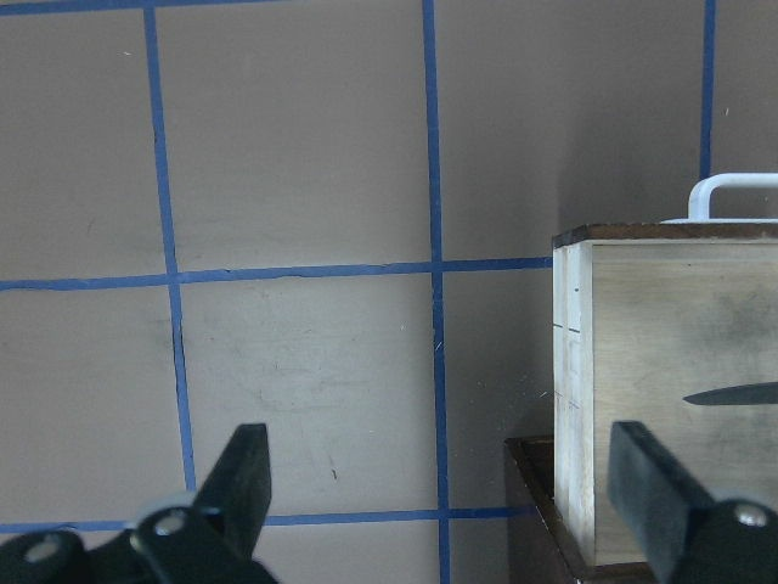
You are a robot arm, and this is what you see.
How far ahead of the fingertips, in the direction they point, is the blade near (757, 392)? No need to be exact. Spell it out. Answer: Two hundred thirty-eight millimetres.
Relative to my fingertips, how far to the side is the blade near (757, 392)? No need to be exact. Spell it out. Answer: Right by two hundred thirty-nine millimetres.
